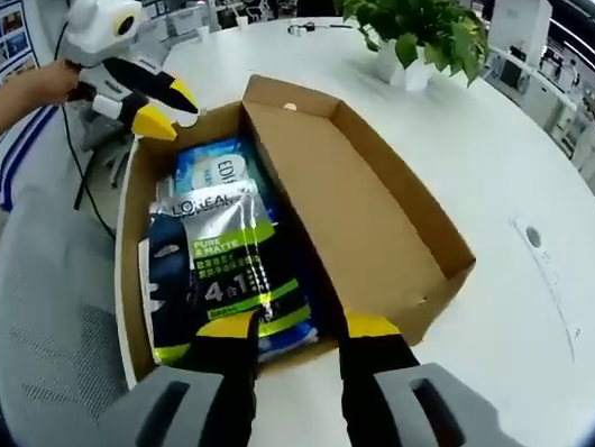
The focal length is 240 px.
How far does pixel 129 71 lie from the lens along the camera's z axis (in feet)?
0.569

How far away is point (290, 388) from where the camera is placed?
0.181 meters

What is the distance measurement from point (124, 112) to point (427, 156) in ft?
1.348

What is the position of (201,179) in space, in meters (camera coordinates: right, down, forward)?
(-0.117, -0.053, 0.269)

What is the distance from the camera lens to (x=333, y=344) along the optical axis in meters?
0.129

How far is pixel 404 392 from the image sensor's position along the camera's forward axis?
0.156ft

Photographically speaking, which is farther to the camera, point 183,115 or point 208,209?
point 183,115

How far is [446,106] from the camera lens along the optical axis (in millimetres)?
433

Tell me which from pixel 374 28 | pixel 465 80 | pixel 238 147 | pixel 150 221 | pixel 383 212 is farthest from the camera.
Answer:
pixel 465 80

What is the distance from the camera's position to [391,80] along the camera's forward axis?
1.531 ft

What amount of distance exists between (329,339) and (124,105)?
25.6 cm

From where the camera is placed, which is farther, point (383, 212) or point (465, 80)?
point (465, 80)

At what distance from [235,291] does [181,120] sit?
41.4 cm

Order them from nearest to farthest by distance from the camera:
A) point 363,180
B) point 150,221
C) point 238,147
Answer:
1. point 150,221
2. point 363,180
3. point 238,147

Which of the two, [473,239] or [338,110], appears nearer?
[473,239]

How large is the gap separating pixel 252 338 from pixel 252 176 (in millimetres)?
205

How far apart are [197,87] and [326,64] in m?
0.363

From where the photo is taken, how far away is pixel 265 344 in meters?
0.158

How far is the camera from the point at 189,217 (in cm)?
21.2

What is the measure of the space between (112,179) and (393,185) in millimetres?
1819

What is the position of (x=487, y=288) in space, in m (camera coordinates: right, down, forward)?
(0.232, 0.083, 0.213)

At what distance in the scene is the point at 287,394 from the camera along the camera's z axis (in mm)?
177

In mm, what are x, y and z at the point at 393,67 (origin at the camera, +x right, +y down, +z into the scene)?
(227, -362, 435)
